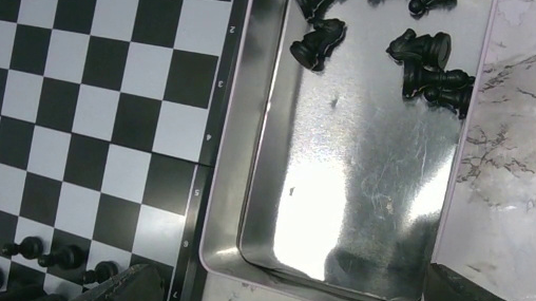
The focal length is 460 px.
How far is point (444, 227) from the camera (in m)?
0.245
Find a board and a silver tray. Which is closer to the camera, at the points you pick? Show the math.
Board: pixel (69, 66), depth ~ 29.7 cm
Silver tray: pixel (339, 150), depth ~ 26.1 cm
Comparison: 26.1 < 29.7
Closer to the camera: silver tray
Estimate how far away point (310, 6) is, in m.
0.252
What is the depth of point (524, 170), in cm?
23.5
